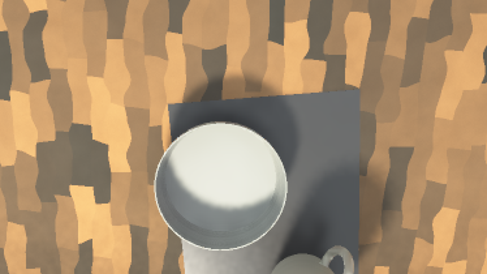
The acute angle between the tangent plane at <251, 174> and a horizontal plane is 0°.
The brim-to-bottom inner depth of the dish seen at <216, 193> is 4.0 centimeters.
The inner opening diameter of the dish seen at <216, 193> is 14.1 centimeters.
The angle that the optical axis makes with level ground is 79°.
